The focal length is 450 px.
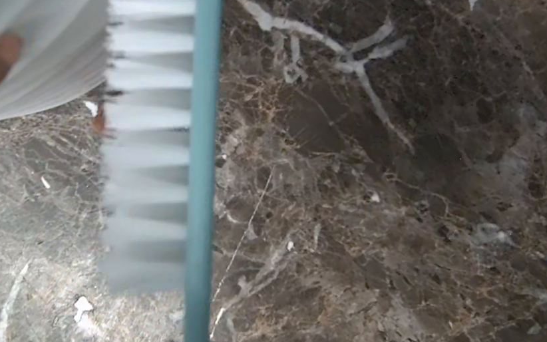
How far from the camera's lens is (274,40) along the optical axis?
0.21 m

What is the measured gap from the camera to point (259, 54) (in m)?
0.21

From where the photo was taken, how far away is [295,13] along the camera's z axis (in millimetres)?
208

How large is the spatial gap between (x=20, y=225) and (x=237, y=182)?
10.5cm

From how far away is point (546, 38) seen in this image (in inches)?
9.07

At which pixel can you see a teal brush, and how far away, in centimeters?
(201, 84), 7.1 centimeters

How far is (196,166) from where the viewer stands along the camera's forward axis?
0.07 meters

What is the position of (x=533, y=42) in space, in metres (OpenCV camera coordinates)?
(0.117, -0.058, 0.230)

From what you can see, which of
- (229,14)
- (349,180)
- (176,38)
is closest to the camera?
(176,38)

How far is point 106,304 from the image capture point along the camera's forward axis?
212mm

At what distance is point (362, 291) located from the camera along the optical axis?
0.766ft

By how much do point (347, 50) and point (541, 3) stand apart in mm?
92

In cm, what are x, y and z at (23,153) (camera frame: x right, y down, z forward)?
(-11.8, -0.7, 19.4)

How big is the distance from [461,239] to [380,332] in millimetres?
56

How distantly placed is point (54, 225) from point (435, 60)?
19.4 centimetres

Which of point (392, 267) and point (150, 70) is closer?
point (150, 70)

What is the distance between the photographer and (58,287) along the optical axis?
20.7cm

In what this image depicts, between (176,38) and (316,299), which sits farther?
(316,299)
